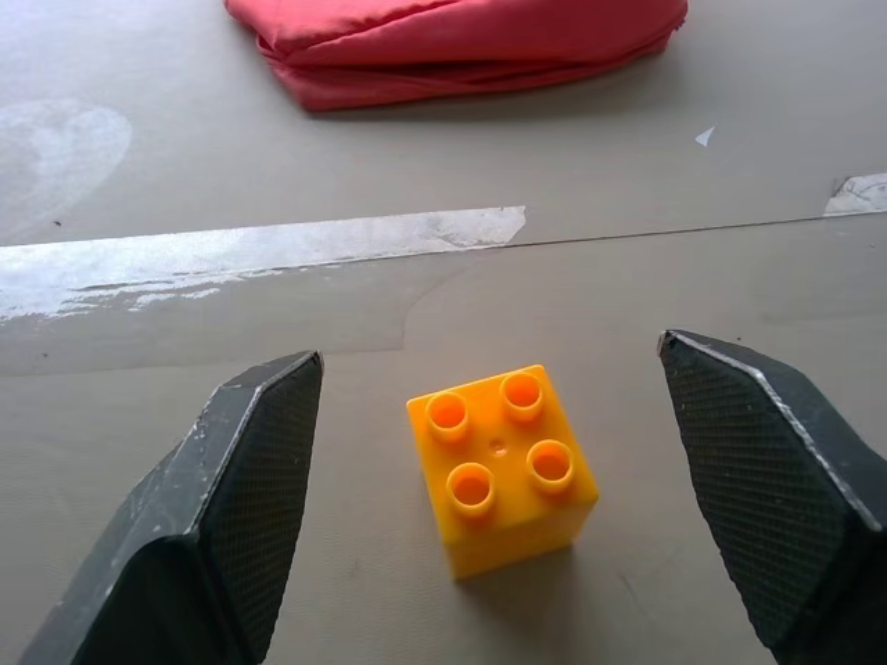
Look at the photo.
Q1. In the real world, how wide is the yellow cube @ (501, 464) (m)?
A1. 0.029

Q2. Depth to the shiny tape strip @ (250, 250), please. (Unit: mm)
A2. 187

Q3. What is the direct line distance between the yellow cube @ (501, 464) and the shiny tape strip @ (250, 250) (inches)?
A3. 4.9

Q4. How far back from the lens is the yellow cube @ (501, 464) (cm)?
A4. 10.3

